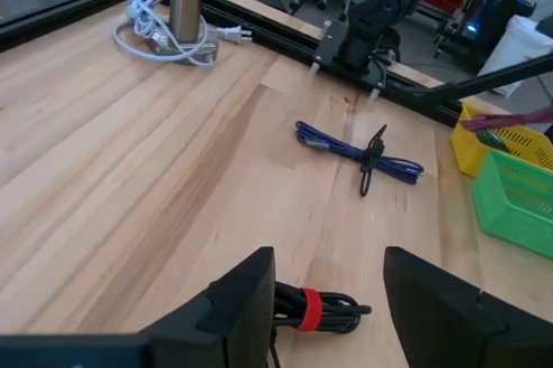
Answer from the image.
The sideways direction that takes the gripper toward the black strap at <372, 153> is right.
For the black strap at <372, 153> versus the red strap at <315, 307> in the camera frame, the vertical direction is up.
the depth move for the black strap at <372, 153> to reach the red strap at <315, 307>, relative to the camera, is closer
